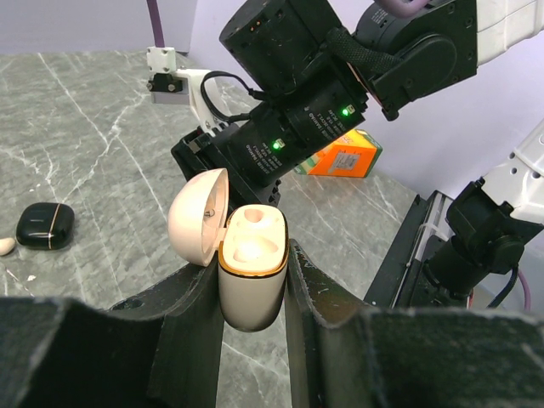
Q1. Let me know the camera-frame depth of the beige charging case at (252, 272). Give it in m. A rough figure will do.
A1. approximately 0.10 m

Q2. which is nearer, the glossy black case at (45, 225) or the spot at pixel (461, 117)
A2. the glossy black case at (45, 225)

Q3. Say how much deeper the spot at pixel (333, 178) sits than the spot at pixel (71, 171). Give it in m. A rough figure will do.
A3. approximately 0.20 m

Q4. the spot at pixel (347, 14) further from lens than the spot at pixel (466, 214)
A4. yes

